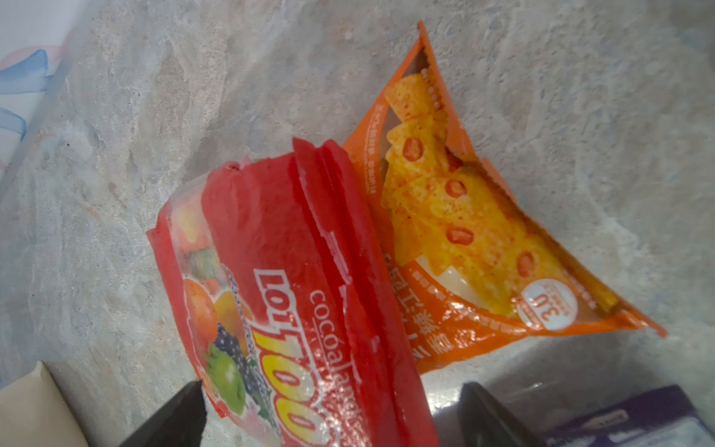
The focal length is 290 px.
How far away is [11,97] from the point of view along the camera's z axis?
275mm

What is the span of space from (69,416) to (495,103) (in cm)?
54.5

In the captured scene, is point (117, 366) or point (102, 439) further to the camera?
point (102, 439)

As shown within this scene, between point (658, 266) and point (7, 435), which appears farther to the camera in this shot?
point (7, 435)

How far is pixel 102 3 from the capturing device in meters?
0.218

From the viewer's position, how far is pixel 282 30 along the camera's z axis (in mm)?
172

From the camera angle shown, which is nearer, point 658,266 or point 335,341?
point 335,341

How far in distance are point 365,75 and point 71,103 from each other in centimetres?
28.3

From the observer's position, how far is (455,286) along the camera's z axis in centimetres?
11.4

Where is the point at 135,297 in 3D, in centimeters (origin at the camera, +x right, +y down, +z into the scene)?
(-21.3, 6.6, 25.6)

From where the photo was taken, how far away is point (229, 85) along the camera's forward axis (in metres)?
0.189

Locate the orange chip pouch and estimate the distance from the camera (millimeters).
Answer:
[476,245], 111 millimeters

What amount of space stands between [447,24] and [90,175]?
31.8 cm

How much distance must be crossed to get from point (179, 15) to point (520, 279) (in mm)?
254

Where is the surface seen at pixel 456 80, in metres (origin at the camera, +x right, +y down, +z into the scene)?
(0.048, -0.065, 0.147)

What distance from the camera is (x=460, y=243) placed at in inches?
4.43

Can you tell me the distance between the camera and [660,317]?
13.4 centimetres

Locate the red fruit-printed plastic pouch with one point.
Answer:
(299,289)

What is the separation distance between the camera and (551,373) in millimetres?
150
